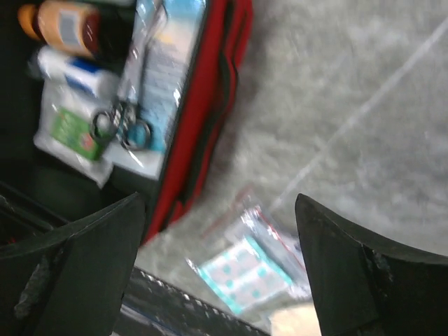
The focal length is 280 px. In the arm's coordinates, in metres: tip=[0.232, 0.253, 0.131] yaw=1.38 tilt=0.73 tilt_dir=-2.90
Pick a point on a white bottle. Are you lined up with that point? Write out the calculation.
White bottle: at (63, 68)
Spot straight below the gripper: (270, 159)
Error right in the image ≈ -0.198 m
Error up in the image ≈ 0.085 m
Image right, in the arm's axes = (cos(yaw), sin(yaw)) = (cos(1.38), sin(1.38)) = (0.190, 0.982)
Image up, in the arm's axes = (-sin(yaw), cos(yaw)) = (-0.982, 0.190)
Move = error right · image right + error up · image up = -0.198 · (0.190, 0.982) + 0.085 · (-0.982, 0.190) = (-0.121, -0.178) m
Target = tip + move = (0.232, 0.253) + (-0.121, -0.178) = (0.111, 0.075) m
Length of the move = √((-0.121)² + (-0.178)²) = 0.215 m
Lined up (within 0.02 m)? 0.215 ≥ 0.02, so no
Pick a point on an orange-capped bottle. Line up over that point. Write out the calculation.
Orange-capped bottle: at (75, 28)
Spot straight below the gripper: (270, 159)
Error right in the image ≈ -0.161 m
Error up in the image ≈ 0.115 m
Image right, in the arm's axes = (cos(yaw), sin(yaw)) = (cos(1.38), sin(1.38)) = (0.190, 0.982)
Image up, in the arm's axes = (-sin(yaw), cos(yaw)) = (-0.982, 0.190)
Move = error right · image right + error up · image up = -0.161 · (0.190, 0.982) + 0.115 · (-0.982, 0.190) = (-0.144, -0.136) m
Target = tip + move = (0.232, 0.253) + (-0.144, -0.136) = (0.088, 0.117) m
Length of the move = √((-0.144)² + (-0.136)²) = 0.198 m
Lined up already (within 0.02 m)? 0.198 ≥ 0.02, so no
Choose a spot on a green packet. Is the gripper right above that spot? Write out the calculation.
Green packet: at (71, 129)
Spot straight below the gripper: (270, 159)
Error right in the image ≈ -0.195 m
Error up in the image ≈ 0.025 m
Image right, in the arm's axes = (cos(yaw), sin(yaw)) = (cos(1.38), sin(1.38)) = (0.190, 0.982)
Image up, in the arm's axes = (-sin(yaw), cos(yaw)) = (-0.982, 0.190)
Move = error right · image right + error up · image up = -0.195 · (0.190, 0.982) + 0.025 · (-0.982, 0.190) = (-0.062, -0.187) m
Target = tip + move = (0.232, 0.253) + (-0.062, -0.187) = (0.170, 0.066) m
Length of the move = √((-0.062)² + (-0.187)²) = 0.197 m
Lined up (within 0.02 m)? 0.197 ≥ 0.02, so no
